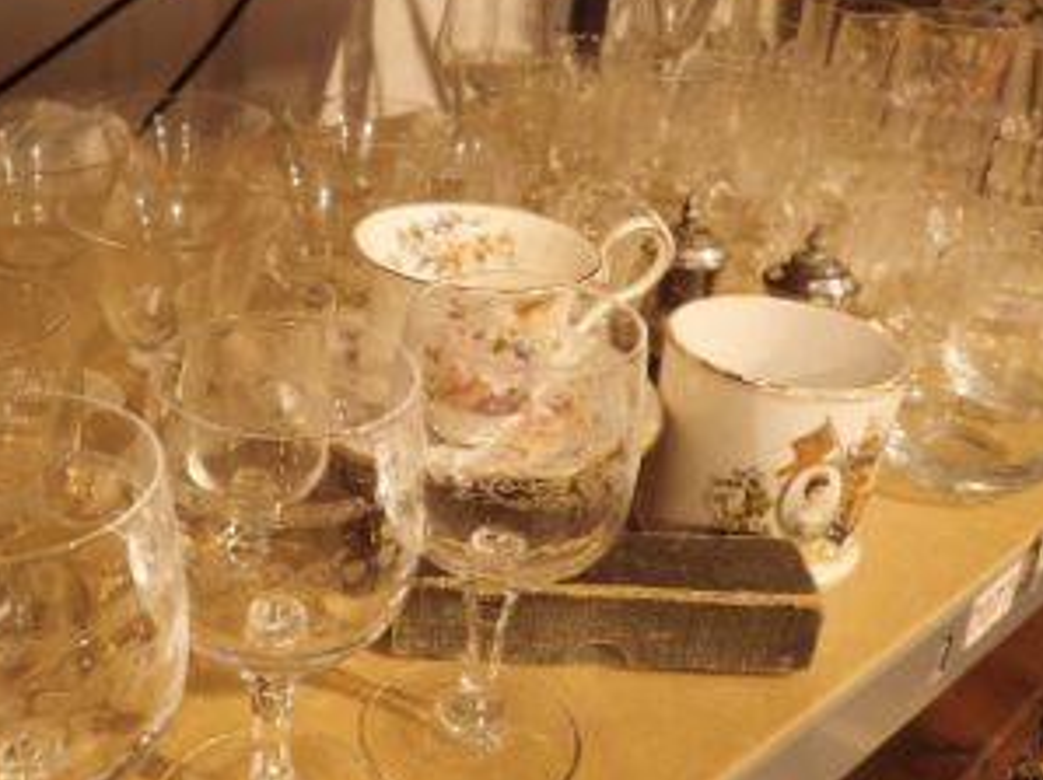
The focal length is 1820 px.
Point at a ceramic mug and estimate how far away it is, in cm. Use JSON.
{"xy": [495, 250], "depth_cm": 61.6}
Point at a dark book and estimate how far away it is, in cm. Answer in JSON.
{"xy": [645, 610], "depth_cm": 51.7}
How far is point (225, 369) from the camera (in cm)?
51.9
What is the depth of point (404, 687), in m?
0.522
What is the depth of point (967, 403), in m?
0.652
